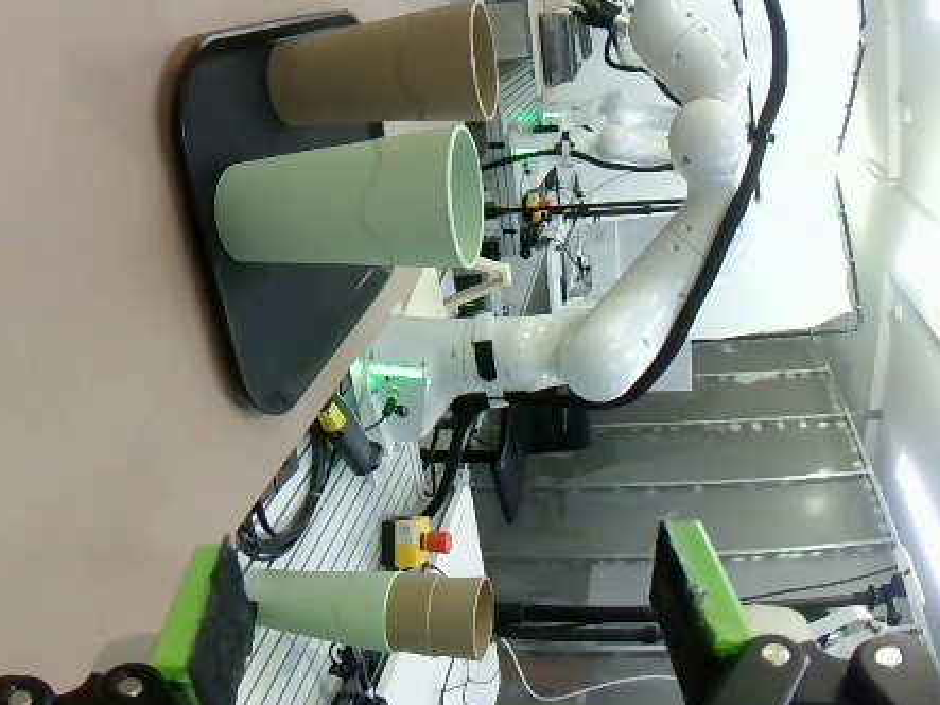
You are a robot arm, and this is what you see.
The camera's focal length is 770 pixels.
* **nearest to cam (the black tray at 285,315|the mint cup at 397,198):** mint cup
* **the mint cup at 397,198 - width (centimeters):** 6.8
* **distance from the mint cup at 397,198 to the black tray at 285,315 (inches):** 8.7
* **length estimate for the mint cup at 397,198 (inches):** 6.5
